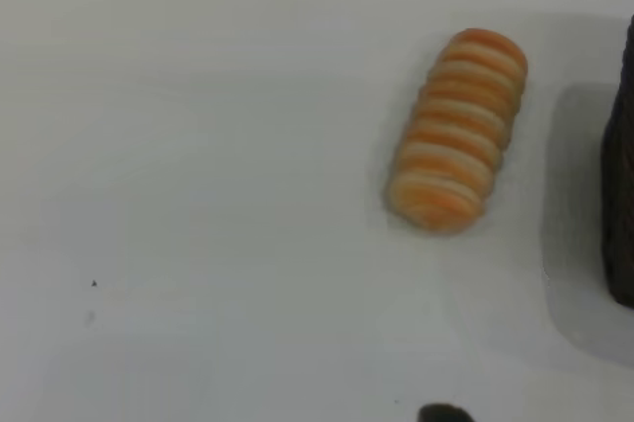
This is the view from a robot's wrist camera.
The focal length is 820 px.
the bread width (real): 64 mm.
